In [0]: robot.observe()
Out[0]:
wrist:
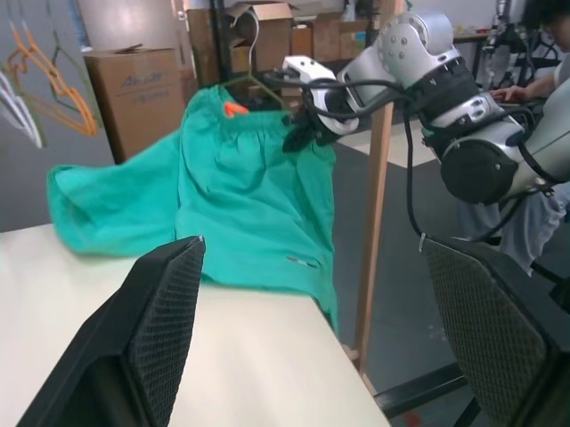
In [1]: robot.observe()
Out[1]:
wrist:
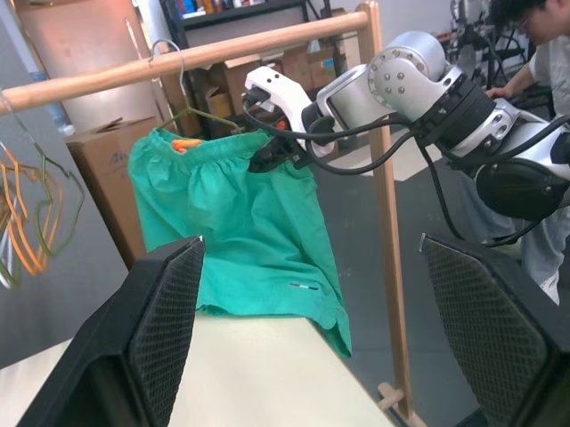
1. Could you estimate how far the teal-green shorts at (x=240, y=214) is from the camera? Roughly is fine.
The depth is 0.48 meters.
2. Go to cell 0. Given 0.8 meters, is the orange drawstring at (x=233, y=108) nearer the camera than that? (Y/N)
Y
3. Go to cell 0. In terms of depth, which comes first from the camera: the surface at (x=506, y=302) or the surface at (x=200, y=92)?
Looks like the surface at (x=506, y=302).
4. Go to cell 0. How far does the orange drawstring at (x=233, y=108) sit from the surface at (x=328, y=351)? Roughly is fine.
Roughly 0.34 meters.
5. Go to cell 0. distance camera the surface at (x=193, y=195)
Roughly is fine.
Estimated at 0.47 meters.
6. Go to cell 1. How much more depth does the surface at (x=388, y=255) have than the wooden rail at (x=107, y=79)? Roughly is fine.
Approximately 0.33 meters.
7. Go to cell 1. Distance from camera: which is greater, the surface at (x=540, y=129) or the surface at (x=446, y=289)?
The surface at (x=540, y=129) is the farther one.
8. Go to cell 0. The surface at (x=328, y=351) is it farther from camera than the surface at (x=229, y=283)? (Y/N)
N
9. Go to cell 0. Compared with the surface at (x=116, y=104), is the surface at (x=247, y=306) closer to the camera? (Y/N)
Y
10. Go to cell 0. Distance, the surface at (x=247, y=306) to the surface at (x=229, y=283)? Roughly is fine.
I get 0.04 meters.
